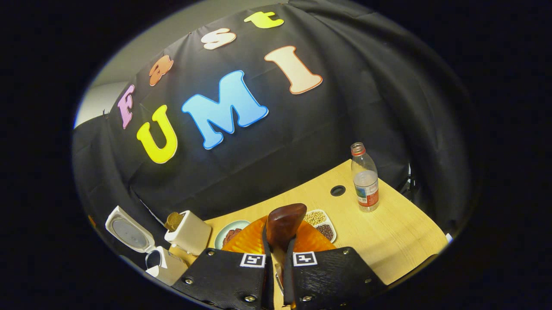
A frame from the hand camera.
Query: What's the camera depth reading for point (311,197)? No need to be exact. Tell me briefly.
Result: Point (311,197) lies at roughly 47 cm from the camera.
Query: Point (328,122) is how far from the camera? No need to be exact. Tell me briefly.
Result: Looking through the camera, point (328,122) is about 58 cm away.
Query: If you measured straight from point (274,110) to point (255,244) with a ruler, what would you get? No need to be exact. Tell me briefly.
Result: Measured in 3D, the distance from point (274,110) to point (255,244) is 56 cm.
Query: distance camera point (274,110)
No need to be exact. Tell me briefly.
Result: Measured from the camera, point (274,110) is 55 cm away.
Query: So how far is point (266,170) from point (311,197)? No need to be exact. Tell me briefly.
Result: The distance from point (266,170) to point (311,197) is 26 cm.
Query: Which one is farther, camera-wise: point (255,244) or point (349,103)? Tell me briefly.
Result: Between point (255,244) and point (349,103), the object deeper in the scene is point (349,103).
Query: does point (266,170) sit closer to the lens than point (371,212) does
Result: no
